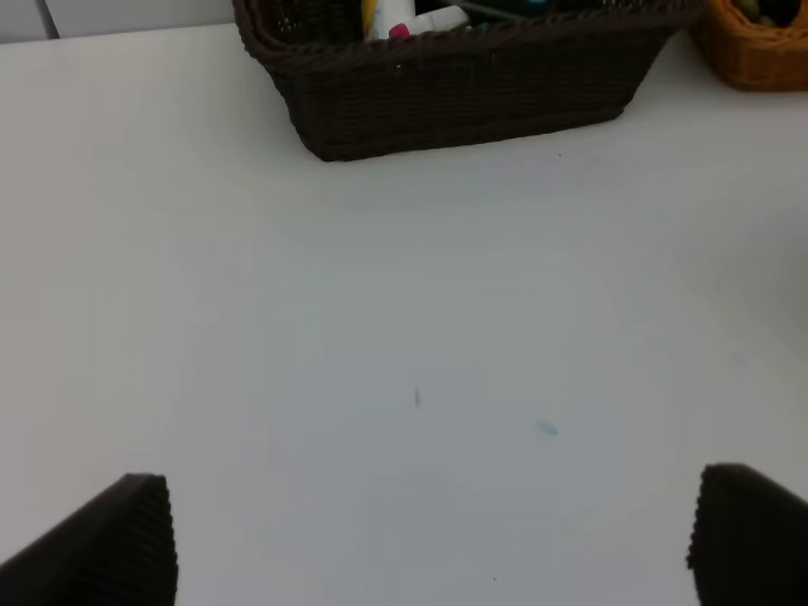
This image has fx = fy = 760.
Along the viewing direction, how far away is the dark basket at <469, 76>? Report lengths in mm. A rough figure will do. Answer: 495 mm
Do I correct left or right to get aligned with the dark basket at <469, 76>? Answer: right
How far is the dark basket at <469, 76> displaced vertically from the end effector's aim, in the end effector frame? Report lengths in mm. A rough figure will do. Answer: 19 mm up
